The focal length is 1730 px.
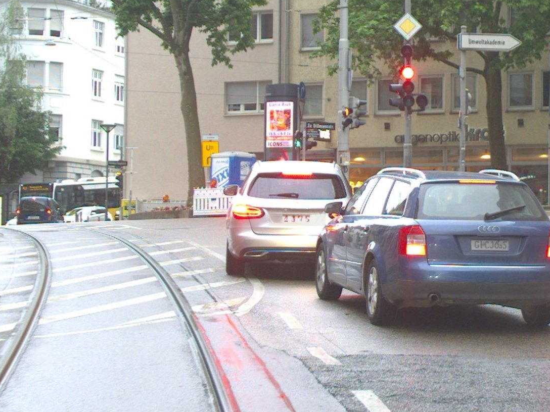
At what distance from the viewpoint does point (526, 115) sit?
67.3 meters

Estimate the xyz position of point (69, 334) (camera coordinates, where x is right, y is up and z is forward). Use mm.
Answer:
(-1718, -1068, 14604)

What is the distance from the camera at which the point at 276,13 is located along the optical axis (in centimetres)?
7427

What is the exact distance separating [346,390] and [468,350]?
3.10 meters

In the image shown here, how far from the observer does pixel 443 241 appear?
15200 millimetres

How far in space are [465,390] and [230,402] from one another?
168 cm

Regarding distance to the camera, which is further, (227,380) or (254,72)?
(254,72)

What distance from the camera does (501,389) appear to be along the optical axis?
11541mm

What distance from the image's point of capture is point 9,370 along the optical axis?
12.1 meters

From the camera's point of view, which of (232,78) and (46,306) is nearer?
(46,306)

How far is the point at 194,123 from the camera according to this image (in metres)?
75.9

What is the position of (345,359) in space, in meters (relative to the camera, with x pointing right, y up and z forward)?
(0.55, -1.20, 13.64)

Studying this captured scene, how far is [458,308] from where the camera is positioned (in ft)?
52.7

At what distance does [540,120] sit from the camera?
67027 mm

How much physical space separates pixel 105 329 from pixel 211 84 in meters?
60.6

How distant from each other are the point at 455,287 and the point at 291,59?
193 ft

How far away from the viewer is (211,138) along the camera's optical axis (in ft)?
209

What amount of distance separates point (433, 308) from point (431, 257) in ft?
2.24

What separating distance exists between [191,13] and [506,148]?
1276 cm

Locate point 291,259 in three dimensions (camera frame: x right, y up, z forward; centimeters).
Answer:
(21, -65, 2150)

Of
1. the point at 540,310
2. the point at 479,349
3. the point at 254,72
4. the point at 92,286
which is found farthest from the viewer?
the point at 254,72

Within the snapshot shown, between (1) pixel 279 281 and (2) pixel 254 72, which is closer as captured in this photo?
(1) pixel 279 281

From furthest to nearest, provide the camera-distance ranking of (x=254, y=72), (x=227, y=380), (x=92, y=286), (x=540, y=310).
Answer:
(x=254, y=72) → (x=92, y=286) → (x=540, y=310) → (x=227, y=380)
